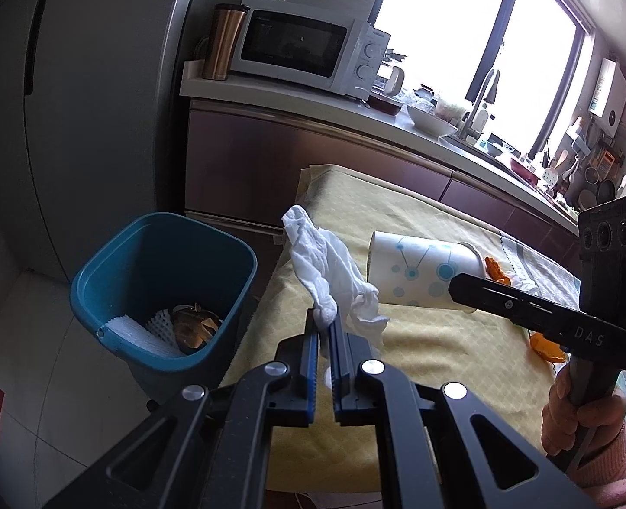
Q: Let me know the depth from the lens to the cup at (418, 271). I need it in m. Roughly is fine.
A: Estimated at 0.16 metres.
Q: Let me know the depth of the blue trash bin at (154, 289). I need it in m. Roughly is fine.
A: Estimated at 0.36 metres.
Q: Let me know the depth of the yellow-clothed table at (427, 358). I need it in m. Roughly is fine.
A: Estimated at 0.21 metres.
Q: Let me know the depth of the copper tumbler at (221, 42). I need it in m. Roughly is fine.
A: Estimated at 0.45 metres.
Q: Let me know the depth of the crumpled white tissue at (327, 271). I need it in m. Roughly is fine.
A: Estimated at 0.13 metres.
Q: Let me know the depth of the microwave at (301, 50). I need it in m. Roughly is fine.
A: Estimated at 0.59 metres.
